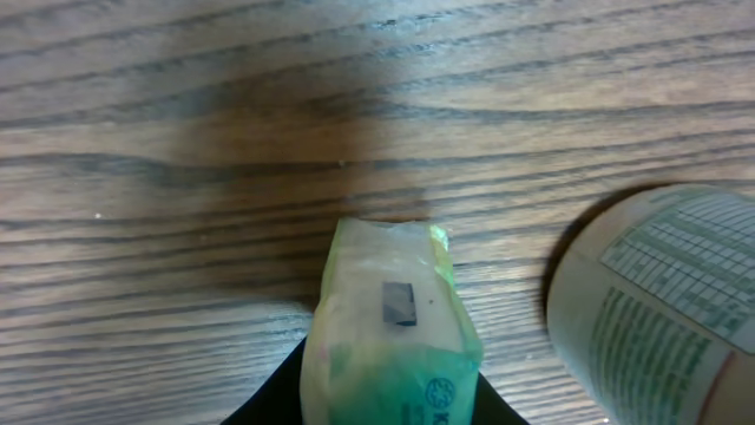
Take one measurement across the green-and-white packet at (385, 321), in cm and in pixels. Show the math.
Real size ≈ 2.8 cm
Endpoints: (313, 321), (470, 321)
Size in pixels = 470 - 313 = 157 px
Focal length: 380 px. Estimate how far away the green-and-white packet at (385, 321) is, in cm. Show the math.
Distance from the camera = focal length * real size / size in pixels = 380 * 2.8 / 157 = 6.8 cm
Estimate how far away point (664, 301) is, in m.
0.08
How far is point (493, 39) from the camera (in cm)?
8.9
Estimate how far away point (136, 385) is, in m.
0.10
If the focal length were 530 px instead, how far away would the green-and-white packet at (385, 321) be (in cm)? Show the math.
Distance from the camera = focal length * real size / size in pixels = 530 * 2.8 / 157 = 9.5 cm
